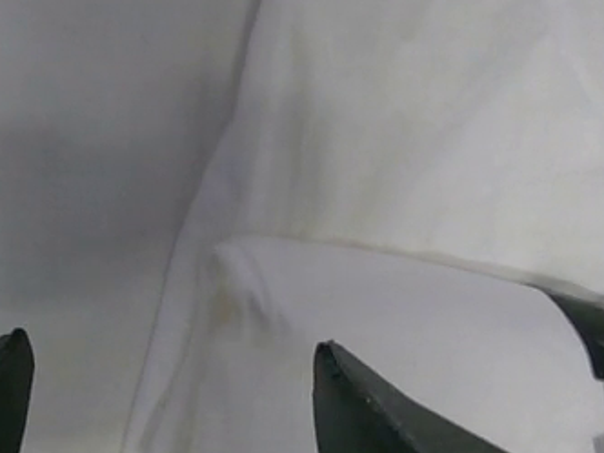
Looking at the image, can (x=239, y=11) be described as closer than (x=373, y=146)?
Yes

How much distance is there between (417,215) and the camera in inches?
8.78

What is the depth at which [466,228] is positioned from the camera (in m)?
0.234

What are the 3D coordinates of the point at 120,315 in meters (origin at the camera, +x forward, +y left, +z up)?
(0.193, 0.050, -0.025)

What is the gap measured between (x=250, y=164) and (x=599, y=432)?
16.4 cm

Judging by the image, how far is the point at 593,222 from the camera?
0.853 ft

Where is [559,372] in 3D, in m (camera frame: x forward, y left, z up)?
(0.241, -0.082, -0.047)

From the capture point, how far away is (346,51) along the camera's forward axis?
7.59 inches

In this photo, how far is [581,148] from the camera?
24.5cm

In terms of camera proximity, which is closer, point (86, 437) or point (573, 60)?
point (86, 437)

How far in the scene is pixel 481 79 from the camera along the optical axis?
0.217m

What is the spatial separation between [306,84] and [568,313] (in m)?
0.125

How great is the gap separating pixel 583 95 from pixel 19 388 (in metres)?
0.190

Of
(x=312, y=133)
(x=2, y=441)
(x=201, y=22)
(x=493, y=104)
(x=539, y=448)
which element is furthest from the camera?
(x=539, y=448)

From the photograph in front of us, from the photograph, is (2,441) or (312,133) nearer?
(2,441)

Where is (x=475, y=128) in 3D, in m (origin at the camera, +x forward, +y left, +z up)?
(0.222, -0.050, 0.029)

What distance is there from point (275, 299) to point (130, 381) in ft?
0.180

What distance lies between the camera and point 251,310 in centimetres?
18.0

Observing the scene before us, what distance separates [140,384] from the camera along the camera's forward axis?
204mm

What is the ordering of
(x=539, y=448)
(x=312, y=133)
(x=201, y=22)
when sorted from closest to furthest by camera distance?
(x=201, y=22) → (x=312, y=133) → (x=539, y=448)

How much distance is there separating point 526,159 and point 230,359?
0.383 ft

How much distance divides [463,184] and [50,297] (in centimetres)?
12.7

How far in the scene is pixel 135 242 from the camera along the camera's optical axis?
0.186 m
